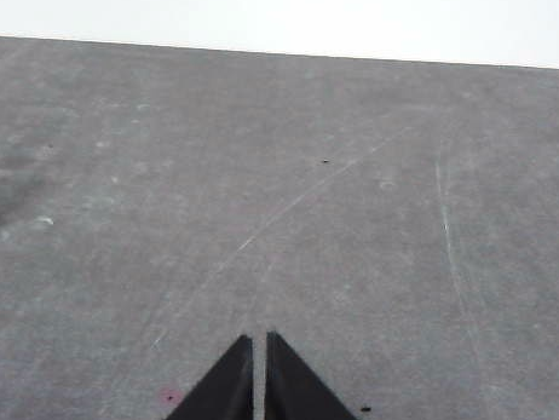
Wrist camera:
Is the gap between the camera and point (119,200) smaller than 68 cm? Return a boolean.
true
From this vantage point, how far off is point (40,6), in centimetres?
65.7 cm
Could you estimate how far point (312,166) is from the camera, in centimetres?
44.6 cm
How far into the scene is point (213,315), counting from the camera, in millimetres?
294 mm
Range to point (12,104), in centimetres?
50.2 cm
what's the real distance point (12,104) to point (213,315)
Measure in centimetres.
33.5 cm
